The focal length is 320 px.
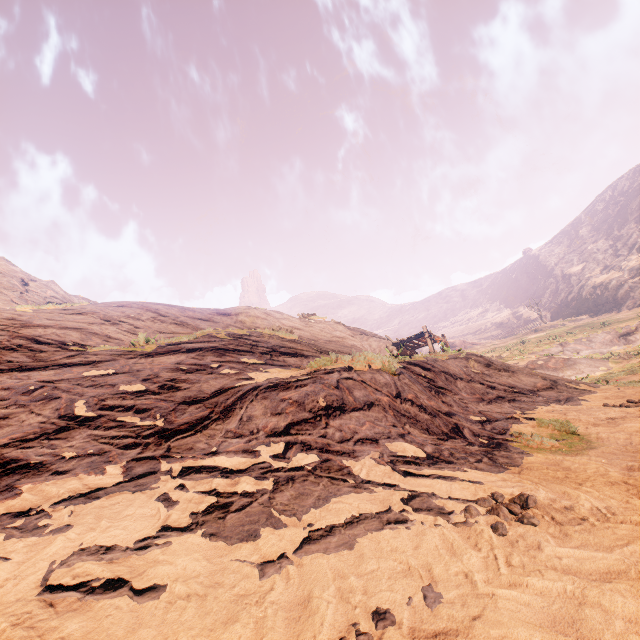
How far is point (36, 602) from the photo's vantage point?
1916mm

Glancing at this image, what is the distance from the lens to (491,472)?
3.76m

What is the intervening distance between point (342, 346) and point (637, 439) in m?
10.5

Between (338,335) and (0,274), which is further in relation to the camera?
(0,274)

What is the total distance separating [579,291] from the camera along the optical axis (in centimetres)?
6281

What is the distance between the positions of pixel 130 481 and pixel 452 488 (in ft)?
10.6

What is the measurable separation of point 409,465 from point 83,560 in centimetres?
306

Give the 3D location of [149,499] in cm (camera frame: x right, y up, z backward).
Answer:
(-157, -165, -294)

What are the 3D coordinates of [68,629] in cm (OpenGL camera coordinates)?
(-136, -167, -173)

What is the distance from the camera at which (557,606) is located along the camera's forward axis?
175 cm

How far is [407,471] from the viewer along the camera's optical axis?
11.5 ft

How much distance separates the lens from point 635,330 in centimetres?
3086

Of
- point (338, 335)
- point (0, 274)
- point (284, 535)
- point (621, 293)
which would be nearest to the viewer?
point (284, 535)

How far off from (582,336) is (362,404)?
38.7 meters

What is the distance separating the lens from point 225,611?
181cm

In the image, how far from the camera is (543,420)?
18.6 feet

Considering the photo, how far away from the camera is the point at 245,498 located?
9.55ft

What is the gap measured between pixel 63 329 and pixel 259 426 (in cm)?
841

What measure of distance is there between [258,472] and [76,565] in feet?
5.15

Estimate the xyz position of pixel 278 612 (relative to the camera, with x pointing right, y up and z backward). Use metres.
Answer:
(-0.23, -1.63, -1.78)

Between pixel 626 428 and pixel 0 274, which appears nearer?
pixel 626 428

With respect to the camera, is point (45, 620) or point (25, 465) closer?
point (45, 620)

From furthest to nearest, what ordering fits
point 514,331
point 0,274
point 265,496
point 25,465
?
point 514,331 → point 0,274 → point 25,465 → point 265,496
